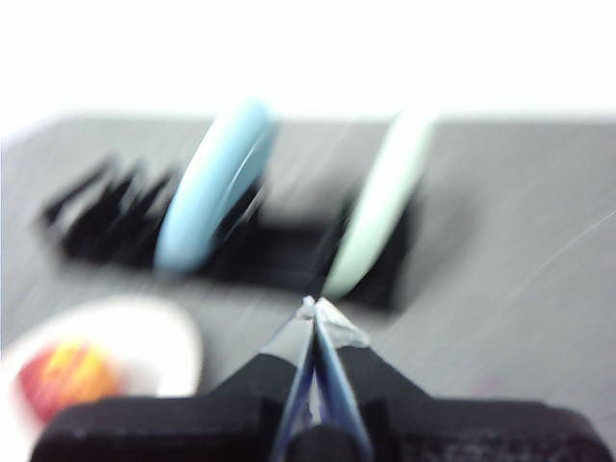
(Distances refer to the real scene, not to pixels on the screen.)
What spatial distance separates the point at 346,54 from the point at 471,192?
34.1 cm

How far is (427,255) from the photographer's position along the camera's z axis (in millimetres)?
470

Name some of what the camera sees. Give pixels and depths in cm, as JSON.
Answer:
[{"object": "apple", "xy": [62, 376], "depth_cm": 30.8}]

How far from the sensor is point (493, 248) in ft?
1.527

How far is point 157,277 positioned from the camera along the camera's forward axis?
477mm

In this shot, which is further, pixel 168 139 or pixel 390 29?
pixel 168 139

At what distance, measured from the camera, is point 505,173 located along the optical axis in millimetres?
581

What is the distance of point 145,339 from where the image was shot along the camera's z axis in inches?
15.71

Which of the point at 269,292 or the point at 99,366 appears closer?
the point at 99,366

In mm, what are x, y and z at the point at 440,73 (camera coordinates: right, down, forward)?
(203, -255, 710)

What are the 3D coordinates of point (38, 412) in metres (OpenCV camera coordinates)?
(-0.190, 0.125, 0.297)

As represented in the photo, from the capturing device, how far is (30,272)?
523mm

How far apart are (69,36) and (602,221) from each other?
3.229ft

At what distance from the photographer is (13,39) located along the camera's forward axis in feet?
2.857

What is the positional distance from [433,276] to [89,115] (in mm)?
846

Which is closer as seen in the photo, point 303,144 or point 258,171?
point 258,171

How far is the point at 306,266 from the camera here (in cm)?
47.3

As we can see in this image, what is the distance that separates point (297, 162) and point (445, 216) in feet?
0.838
